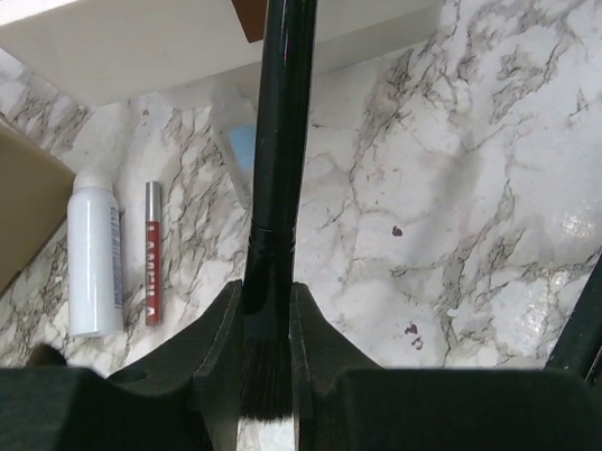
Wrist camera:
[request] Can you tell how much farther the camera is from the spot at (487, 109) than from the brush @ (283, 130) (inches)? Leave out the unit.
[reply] 10.0
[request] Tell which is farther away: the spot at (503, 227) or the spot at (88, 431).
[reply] spot at (503, 227)
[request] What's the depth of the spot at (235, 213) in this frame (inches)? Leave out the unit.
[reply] 15.6
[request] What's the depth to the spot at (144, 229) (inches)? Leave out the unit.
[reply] 16.2
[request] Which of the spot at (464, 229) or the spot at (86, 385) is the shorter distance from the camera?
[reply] spot at (86, 385)
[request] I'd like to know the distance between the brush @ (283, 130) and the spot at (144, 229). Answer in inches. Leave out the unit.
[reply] 12.7
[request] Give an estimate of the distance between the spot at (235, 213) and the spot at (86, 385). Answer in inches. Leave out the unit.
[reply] 14.4
